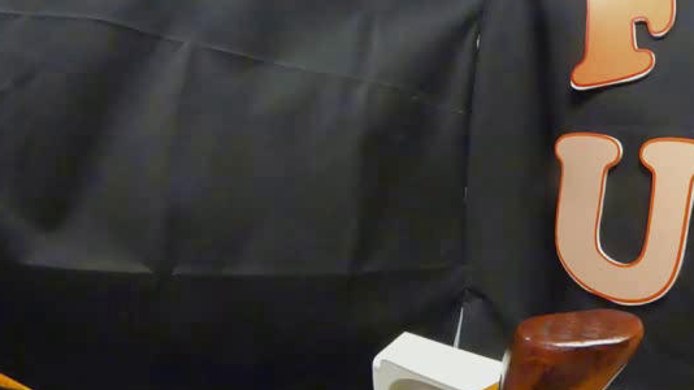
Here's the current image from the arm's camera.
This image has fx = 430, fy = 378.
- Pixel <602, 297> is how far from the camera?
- approx. 0.533 m
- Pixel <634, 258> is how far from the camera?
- approx. 0.489 m
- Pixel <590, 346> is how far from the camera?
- approx. 0.068 m
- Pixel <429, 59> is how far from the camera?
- approx. 0.900 m
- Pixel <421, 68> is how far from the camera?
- approx. 0.894 m
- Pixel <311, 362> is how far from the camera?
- approx. 0.835 m
